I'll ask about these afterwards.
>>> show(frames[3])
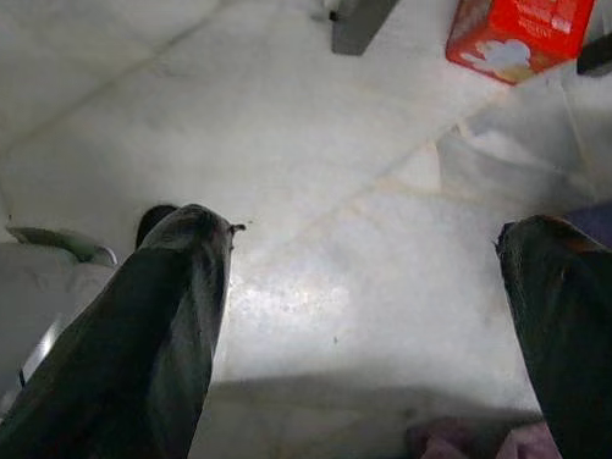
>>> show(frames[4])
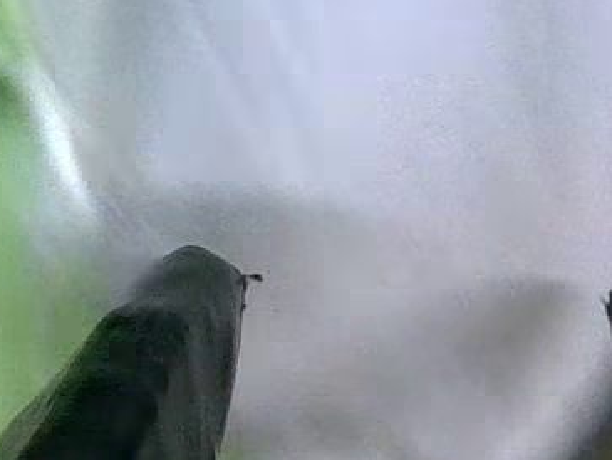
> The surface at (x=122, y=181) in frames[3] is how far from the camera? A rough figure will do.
60cm
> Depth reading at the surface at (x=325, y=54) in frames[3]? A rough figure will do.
61cm
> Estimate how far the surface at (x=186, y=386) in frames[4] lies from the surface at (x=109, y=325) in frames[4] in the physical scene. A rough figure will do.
1cm
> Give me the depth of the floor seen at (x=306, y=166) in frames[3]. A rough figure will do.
62cm
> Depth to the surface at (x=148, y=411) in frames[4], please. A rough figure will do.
7cm
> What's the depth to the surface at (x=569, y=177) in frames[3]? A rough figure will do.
67cm
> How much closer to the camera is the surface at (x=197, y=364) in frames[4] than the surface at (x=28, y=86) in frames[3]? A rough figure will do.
49cm
